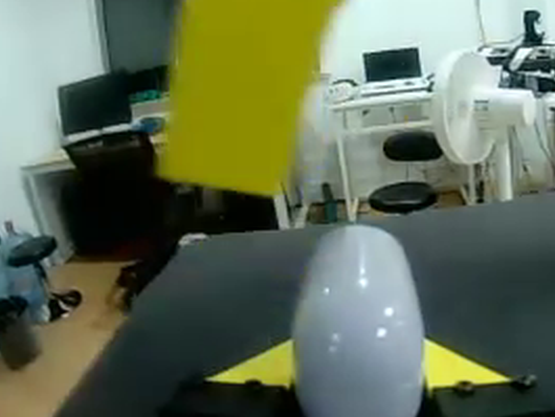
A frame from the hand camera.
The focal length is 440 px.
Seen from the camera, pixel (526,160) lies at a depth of 209 cm.
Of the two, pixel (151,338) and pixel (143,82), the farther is pixel (143,82).
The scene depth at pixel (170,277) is 61 cm.
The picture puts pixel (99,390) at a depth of 39 cm.
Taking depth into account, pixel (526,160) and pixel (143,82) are 268 cm apart.
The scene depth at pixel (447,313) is 40 cm.
